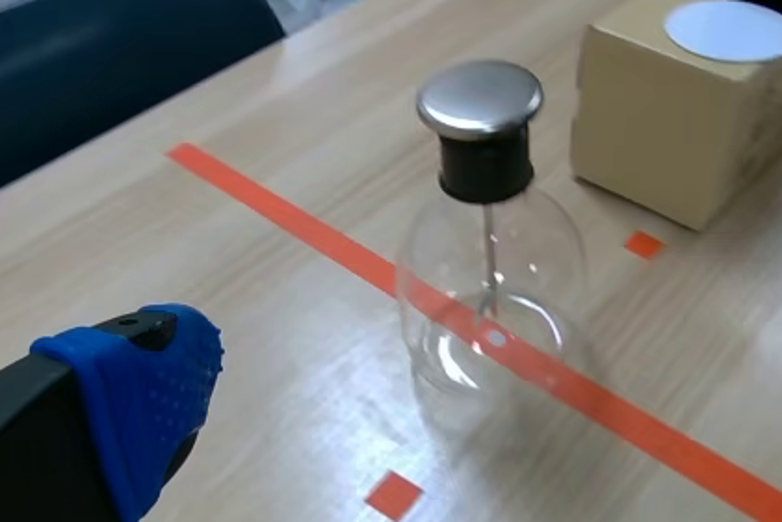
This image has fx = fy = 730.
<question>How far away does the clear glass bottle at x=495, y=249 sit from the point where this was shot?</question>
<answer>~314 mm</answer>
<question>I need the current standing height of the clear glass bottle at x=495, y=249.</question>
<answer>~154 mm</answer>
